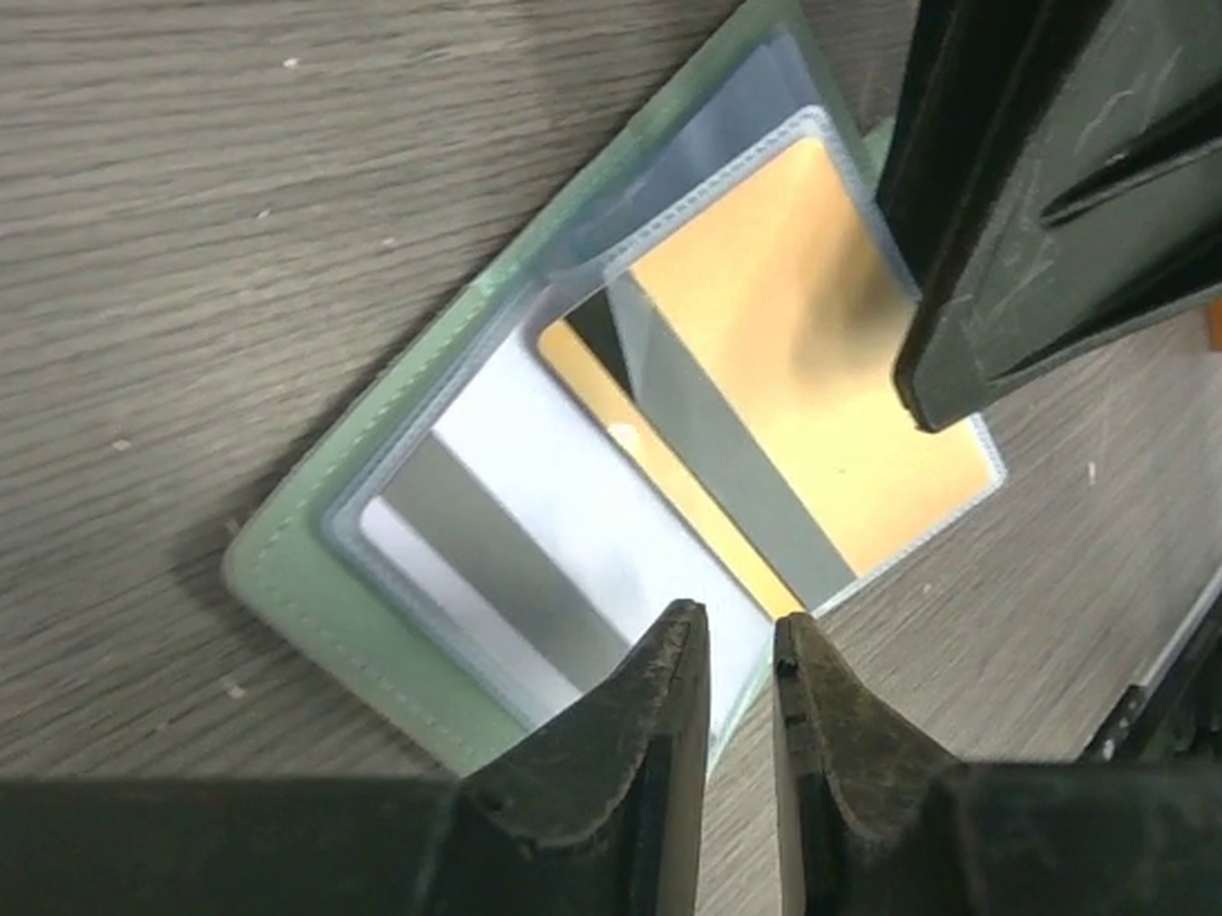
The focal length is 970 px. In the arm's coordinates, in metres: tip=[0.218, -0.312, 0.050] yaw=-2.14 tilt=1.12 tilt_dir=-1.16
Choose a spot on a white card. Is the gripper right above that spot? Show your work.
White card: pixel (521, 506)
Going straight down, the gripper lands at: (620, 611)
Offset right in the picture: about -0.021 m
Offset up in the picture: about 0.018 m
Picture right, in the arm's axes = (cos(yaw), sin(yaw)) = (cos(-2.14), sin(-2.14)) = (-0.539, -0.842)
Picture up, in the arm's axes = (-sin(yaw), cos(yaw)) = (0.842, -0.539)
Move = offset right * picture right + offset up * picture up = -0.021 * (-0.539, -0.842) + 0.018 * (0.842, -0.539) = (0.026, 0.008) m
Target = tip + move = (0.218, -0.312) + (0.026, 0.008) = (0.244, -0.304) m
Length of the move = sqrt(0.026^2 + 0.008^2) = 0.027 m
Lined up (within 0.02 m)? 0.027 >= 0.02, so no
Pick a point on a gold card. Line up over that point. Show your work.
Gold card: pixel (812, 347)
Going straight down, the gripper lands at: (620, 611)
Offset right in the picture: about 0.020 m
Offset up in the picture: about 0.045 m
Picture right, in the arm's axes = (cos(yaw), sin(yaw)) = (cos(-2.14), sin(-2.14)) = (-0.539, -0.842)
Picture up, in the arm's axes = (-sin(yaw), cos(yaw)) = (0.842, -0.539)
Move = offset right * picture right + offset up * picture up = 0.020 * (-0.539, -0.842) + 0.045 * (0.842, -0.539) = (0.027, -0.041) m
Target = tip + move = (0.218, -0.312) + (0.027, -0.041) = (0.245, -0.353) m
Length of the move = sqrt(0.027^2 + (-0.041)^2) = 0.049 m
Lined up to begin with (within 0.02 m)? 0.049 >= 0.02, so no
